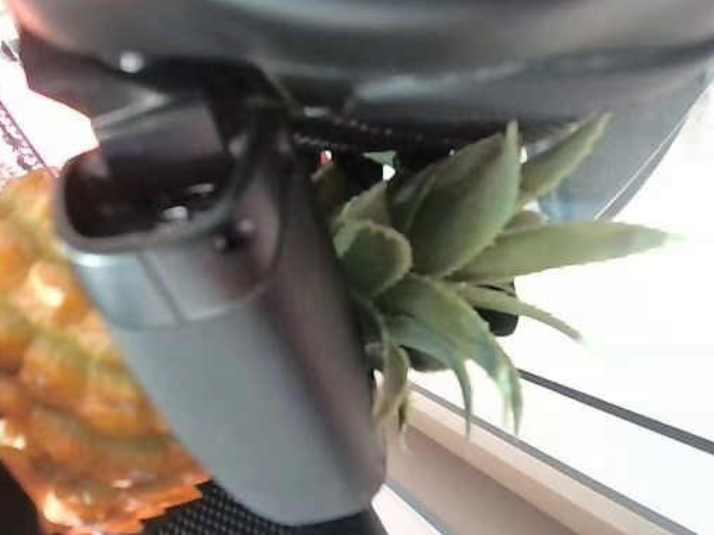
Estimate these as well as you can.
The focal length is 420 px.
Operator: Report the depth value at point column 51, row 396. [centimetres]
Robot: 11.3 centimetres.
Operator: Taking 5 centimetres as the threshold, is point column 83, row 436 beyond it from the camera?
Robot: Yep.
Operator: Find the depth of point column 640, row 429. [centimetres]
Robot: 96.8 centimetres.
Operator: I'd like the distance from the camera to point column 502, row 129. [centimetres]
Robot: 8.2 centimetres.
